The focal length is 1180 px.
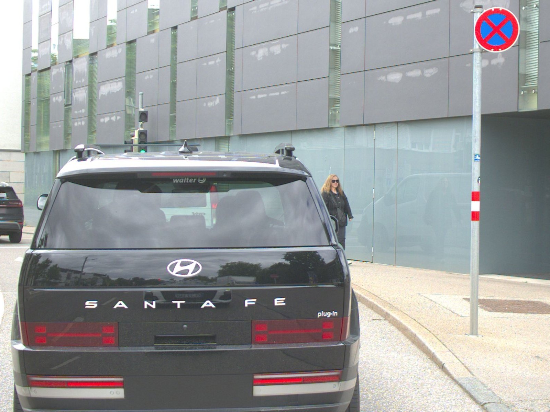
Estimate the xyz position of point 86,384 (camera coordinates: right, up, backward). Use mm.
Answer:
(-908, -852, -5669)

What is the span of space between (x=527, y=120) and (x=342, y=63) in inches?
211

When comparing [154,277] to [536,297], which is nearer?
[154,277]

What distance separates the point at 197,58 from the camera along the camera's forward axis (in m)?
32.5

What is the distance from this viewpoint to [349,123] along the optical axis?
80.8 feet

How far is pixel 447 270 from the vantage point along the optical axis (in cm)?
2150

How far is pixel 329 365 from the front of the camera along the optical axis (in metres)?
5.74

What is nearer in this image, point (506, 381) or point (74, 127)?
point (506, 381)

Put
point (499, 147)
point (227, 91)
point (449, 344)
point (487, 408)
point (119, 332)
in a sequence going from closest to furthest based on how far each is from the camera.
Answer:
point (119, 332) → point (487, 408) → point (449, 344) → point (499, 147) → point (227, 91)

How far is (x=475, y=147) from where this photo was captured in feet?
68.0

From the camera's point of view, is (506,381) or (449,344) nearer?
(506,381)

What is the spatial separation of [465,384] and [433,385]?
27 cm

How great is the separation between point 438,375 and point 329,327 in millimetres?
3868

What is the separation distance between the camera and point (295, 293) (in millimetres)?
5680

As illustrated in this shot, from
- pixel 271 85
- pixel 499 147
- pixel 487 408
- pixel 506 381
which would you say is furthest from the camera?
pixel 271 85

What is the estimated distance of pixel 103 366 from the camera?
5.67 m

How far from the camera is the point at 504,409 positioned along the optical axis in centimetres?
790

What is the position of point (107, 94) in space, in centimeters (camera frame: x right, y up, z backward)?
(-571, 379, -4016)

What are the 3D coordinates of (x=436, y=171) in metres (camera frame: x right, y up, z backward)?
(2.99, 0.64, -21.82)

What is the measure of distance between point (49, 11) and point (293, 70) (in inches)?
883

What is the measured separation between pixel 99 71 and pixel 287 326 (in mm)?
35848

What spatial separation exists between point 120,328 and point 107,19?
1382 inches

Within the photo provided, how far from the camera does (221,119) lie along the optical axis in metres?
30.7
